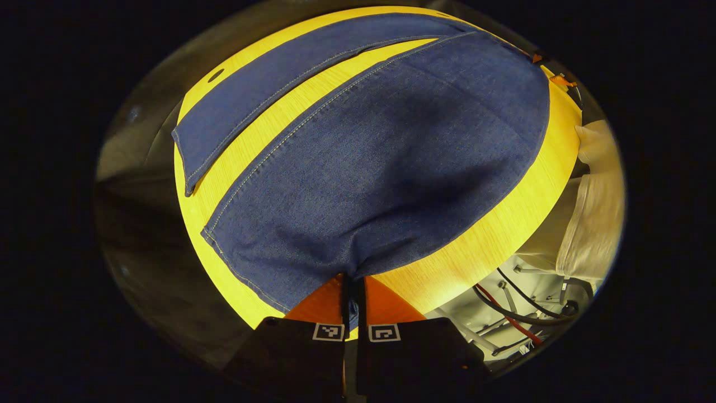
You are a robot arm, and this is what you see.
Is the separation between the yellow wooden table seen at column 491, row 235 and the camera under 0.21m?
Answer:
yes
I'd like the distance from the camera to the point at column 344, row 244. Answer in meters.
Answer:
roughly 0.127m
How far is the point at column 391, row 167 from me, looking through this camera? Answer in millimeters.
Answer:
roughly 123mm
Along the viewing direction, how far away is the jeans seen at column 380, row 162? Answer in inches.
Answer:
roughly 4.9in
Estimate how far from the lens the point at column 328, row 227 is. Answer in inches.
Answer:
roughly 5.1in
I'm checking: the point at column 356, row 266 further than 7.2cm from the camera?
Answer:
yes
